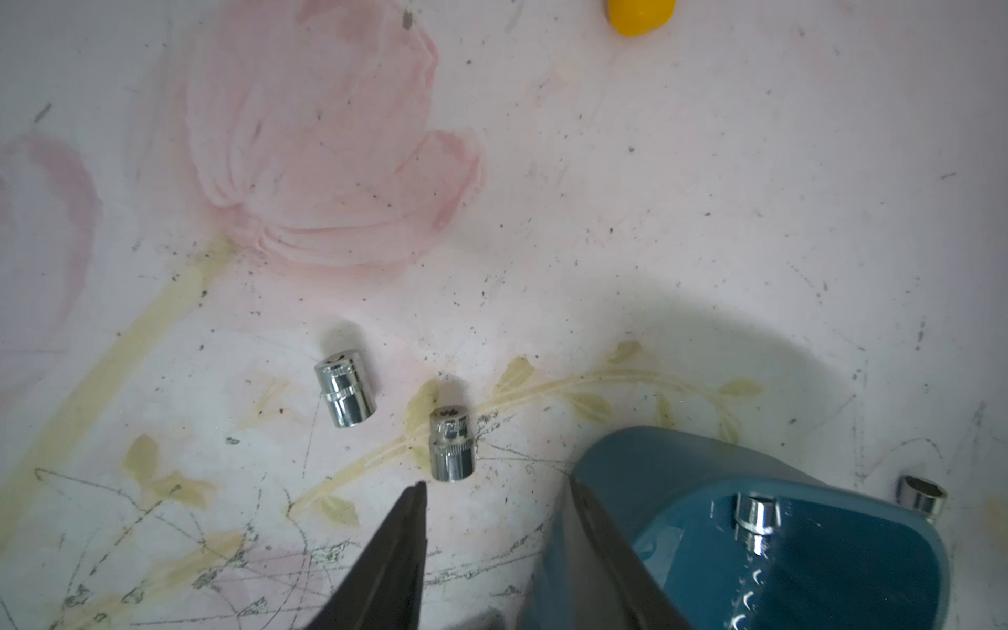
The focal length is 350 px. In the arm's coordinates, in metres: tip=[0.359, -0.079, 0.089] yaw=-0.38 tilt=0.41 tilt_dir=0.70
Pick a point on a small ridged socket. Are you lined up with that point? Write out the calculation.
Small ridged socket: at (453, 458)
Going straight down, the gripper lands at: (468, 412)
Gap right in the image: about -0.008 m
Gap up in the image: about -0.015 m
Image right, in the arm's axes = (cos(yaw), sin(yaw)) = (cos(-0.38), sin(-0.38)) = (0.929, -0.371)
Image up, in the arm's axes = (-sin(yaw), cos(yaw)) = (0.371, 0.929)
Move = gap right * image right + gap up * image up = -0.008 * (0.929, -0.371) + (-0.015) * (0.371, 0.929) = (-0.013, -0.011) m
Target = tip + move = (0.359, -0.079) + (-0.013, -0.011) = (0.346, -0.090) m
Distance to move = sqrt((-0.013)^2 + (-0.011)^2) = 0.017 m
Lined up (within 0.02 m)? 0.017 < 0.02, so yes
